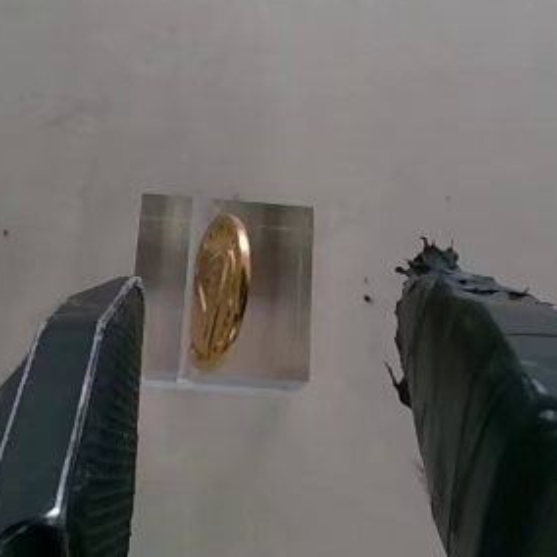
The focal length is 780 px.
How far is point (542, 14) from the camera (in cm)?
16.2
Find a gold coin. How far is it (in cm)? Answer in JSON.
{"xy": [222, 263], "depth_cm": 13.3}
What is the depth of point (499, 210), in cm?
14.3
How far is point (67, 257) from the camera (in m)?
0.14
